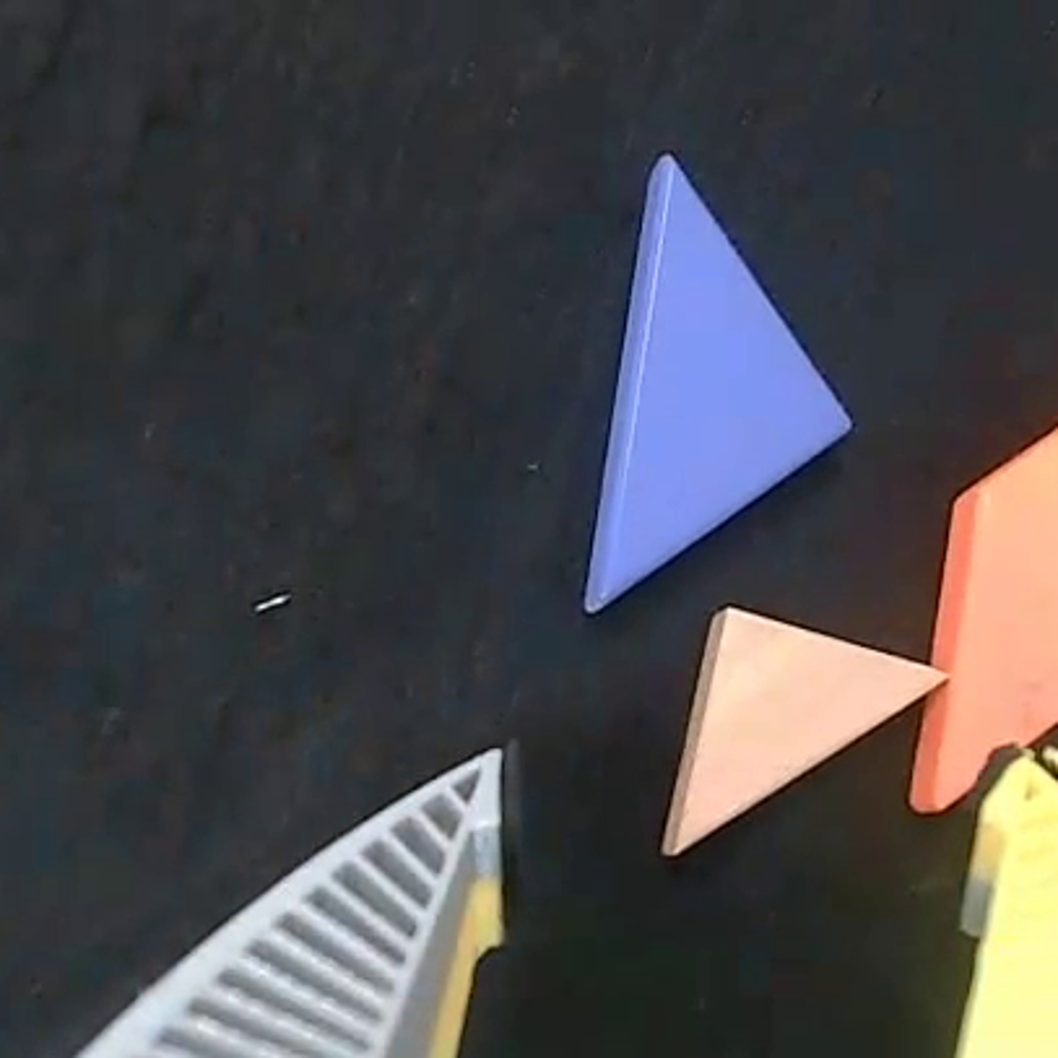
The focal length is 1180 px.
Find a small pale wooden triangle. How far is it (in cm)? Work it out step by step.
Location: (773, 716)
Edge pixels: (713, 621), (807, 768)
Size in pixels = √((807 − 713)² + (768 − 621)²) = 174 px
True size ≈ 2.5 cm
Distance from the camera = focal length × true size / size in pixels = 1180 × 2.5 / 174 = 17.0 cm
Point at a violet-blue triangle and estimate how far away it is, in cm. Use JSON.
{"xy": [708, 391], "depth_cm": 16.5}
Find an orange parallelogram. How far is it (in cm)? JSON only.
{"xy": [1038, 586], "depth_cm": 17.9}
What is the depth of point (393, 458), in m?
0.163
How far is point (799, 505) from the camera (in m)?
0.175
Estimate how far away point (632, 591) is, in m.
0.168
